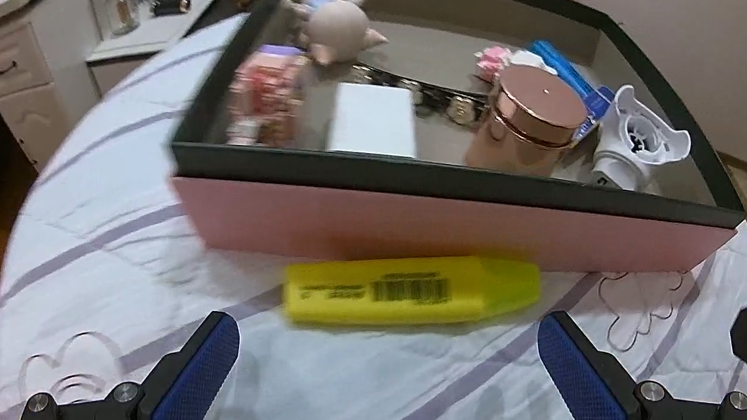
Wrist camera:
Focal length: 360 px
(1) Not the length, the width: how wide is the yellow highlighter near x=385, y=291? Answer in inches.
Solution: 1.0 inches.
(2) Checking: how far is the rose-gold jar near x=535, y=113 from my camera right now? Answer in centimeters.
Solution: 13.9 centimeters.
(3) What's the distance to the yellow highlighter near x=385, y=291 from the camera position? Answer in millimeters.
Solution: 132 millimeters.
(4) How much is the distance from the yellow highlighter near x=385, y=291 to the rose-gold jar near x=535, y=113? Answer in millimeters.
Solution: 94 millimeters.
